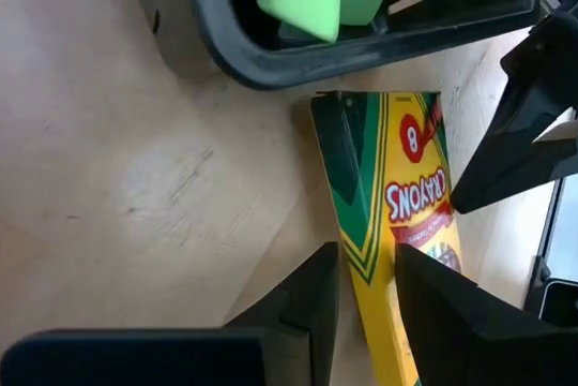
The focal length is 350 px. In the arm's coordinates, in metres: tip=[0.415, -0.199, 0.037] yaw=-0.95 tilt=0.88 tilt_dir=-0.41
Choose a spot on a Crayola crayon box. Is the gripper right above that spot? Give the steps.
Crayola crayon box: pixel (379, 128)
Going straight down, the gripper lands at: (365, 256)
Offset right in the image ≈ 0.005 m
Offset up in the image ≈ 0.042 m
Image right, in the arm's axes = (cos(yaw), sin(yaw)) = (cos(-0.95), sin(-0.95)) = (0.582, -0.813)
Image up, in the arm's axes = (-sin(yaw), cos(yaw)) = (0.813, 0.582)
Move = offset right × image right + offset up × image up = 0.005 × (0.582, -0.813) + 0.042 × (0.813, 0.582) = (0.037, 0.020) m
Target = tip + move = (0.415, -0.199) + (0.037, 0.020) = (0.452, -0.179) m
Distance to move = √(0.037² + 0.020²) = 0.042 m
Lined up (within 0.02 m)? 0.042 ≥ 0.02, so no
